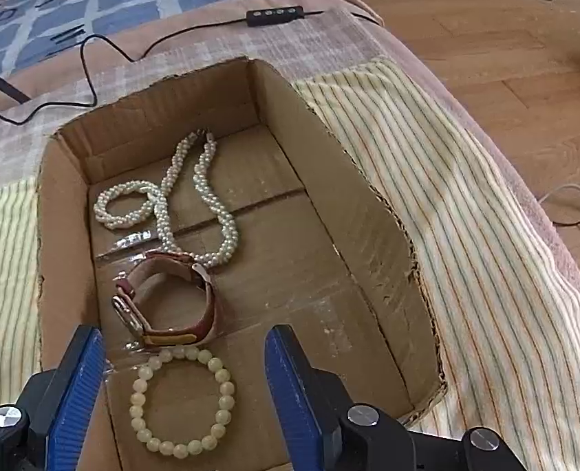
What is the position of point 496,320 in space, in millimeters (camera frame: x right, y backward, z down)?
(126, -230, 49)

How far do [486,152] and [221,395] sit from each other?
253mm

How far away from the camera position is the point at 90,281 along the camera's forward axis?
249mm

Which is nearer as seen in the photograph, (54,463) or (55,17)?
(54,463)

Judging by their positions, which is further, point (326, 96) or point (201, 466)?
point (326, 96)

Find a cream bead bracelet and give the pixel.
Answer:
[183, 402]

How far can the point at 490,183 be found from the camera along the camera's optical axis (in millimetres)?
284

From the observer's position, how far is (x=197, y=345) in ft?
0.729

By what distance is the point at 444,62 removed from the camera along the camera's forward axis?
95.6 centimetres

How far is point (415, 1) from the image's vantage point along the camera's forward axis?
1.174 meters

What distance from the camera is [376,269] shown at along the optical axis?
224 millimetres

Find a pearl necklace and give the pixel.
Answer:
(200, 196)

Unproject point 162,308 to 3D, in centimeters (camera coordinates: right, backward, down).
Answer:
(-7.6, -24.3, 4.4)

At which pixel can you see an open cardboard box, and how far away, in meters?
(372, 251), 0.223 meters

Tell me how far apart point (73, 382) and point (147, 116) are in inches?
9.95

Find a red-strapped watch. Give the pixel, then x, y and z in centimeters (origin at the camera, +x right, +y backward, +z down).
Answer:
(169,306), at (-7.1, -24.4, 4.3)

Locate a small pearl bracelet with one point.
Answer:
(121, 206)

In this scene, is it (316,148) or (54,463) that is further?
(316,148)

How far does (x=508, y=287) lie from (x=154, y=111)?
0.274m

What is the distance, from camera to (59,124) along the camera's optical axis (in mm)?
380

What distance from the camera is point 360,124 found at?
1.069ft

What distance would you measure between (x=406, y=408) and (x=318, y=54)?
33.5 cm
